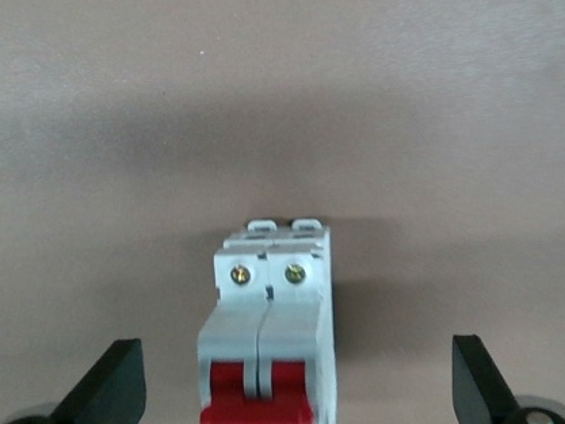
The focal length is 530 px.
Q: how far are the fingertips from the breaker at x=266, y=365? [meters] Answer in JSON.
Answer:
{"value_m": 0.015}
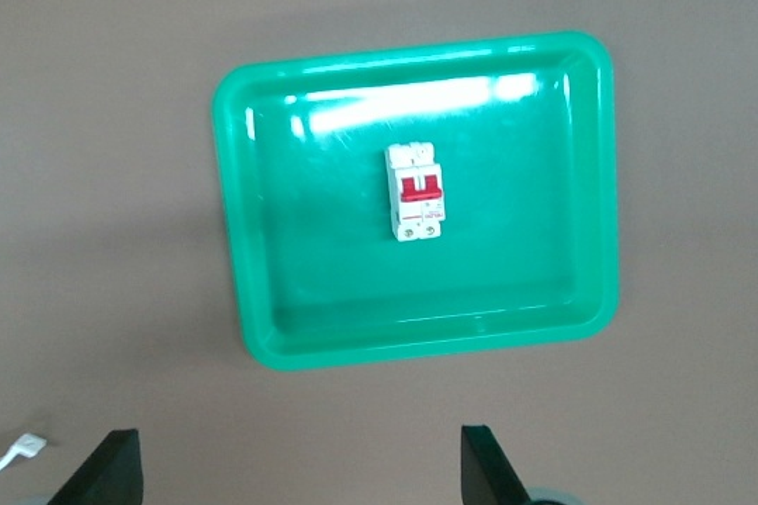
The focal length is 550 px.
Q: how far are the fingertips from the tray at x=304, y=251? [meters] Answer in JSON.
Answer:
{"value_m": 0.333}
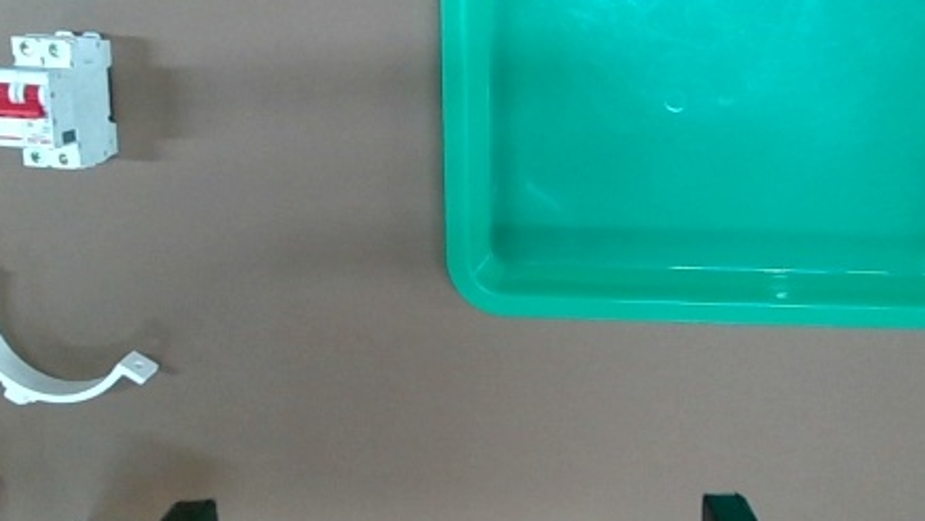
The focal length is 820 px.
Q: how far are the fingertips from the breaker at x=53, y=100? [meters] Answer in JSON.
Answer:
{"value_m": 0.408}
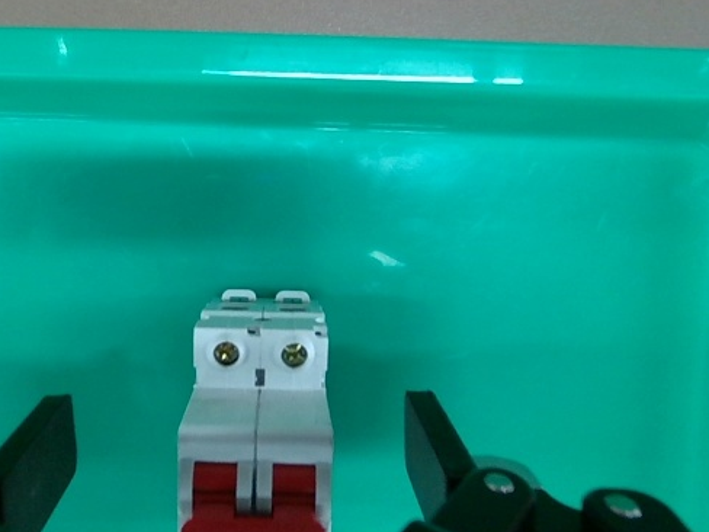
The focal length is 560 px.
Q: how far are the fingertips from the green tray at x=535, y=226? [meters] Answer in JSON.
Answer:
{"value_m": 0.112}
